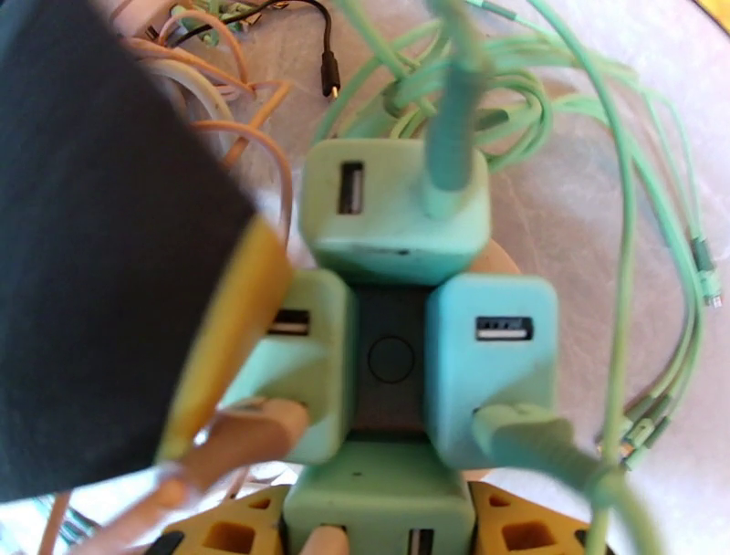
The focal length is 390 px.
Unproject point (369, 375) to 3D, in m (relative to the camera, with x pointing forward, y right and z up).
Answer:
(0.100, -0.002, -0.020)

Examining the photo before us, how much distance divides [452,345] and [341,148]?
0.05 m

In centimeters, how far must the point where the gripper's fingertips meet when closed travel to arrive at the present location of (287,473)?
7.0

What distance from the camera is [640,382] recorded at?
14.6cm

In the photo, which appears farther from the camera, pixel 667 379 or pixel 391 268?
pixel 667 379

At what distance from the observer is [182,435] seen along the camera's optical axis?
3.9cm

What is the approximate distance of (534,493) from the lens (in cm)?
14.5

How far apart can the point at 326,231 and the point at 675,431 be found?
203 millimetres

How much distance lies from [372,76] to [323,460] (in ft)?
0.51

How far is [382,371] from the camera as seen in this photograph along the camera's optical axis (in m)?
0.10

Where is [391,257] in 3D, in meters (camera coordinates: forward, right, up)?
(0.078, 0.003, 0.008)

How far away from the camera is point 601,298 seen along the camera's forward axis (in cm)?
14.8

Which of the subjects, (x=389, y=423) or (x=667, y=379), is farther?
(x=667, y=379)

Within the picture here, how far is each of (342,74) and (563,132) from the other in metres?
0.10

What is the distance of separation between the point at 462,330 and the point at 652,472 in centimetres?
17.4

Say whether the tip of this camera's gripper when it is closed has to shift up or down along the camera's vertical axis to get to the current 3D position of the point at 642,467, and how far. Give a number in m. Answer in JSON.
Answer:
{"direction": "down", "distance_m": 0.039}

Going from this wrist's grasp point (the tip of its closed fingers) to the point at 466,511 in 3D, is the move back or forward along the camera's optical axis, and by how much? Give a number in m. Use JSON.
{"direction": "back", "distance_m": 0.025}

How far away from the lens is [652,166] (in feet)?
0.49

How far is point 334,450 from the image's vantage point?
0.07 m

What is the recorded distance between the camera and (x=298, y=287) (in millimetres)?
72

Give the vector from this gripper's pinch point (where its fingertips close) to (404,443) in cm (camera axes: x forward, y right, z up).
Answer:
(0.4, 0.5, 1.1)

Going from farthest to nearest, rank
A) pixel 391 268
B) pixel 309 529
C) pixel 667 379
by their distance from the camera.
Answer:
pixel 667 379 > pixel 391 268 > pixel 309 529

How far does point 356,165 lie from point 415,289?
3.8 centimetres

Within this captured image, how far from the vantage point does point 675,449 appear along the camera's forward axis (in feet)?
0.47

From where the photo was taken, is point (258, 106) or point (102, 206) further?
point (258, 106)

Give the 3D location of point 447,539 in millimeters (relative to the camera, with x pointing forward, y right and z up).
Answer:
(64, 14, -48)

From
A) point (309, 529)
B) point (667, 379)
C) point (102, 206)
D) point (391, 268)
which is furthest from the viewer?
point (667, 379)
